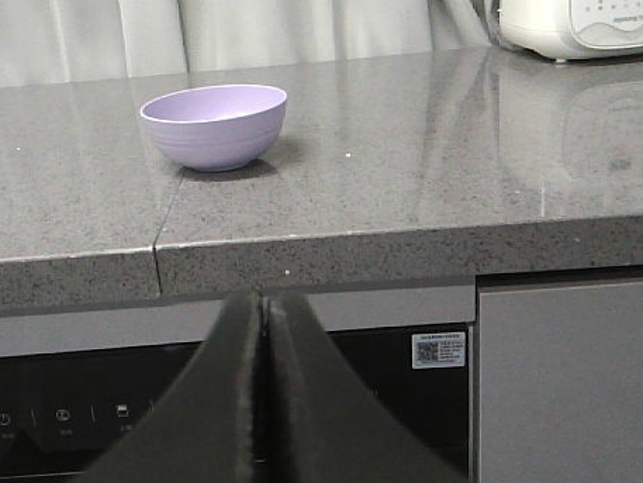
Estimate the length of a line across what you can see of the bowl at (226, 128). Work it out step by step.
Actual size ≈ 11.5 cm
Edge pixels: (147, 128), (280, 128)
Size in pixels = 280 − 147 = 133 px
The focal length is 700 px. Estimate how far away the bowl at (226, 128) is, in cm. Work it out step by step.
Distance from the camera = focal length × actual size / size in pixels = 700 × 11.5 / 133 = 60.5 cm
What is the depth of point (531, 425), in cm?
54.6
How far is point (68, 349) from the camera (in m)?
0.535
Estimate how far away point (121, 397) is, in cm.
55.1
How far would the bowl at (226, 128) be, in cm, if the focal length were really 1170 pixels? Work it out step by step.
Distance from the camera = focal length × actual size / size in pixels = 1170 × 11.5 / 133 = 101.2 cm
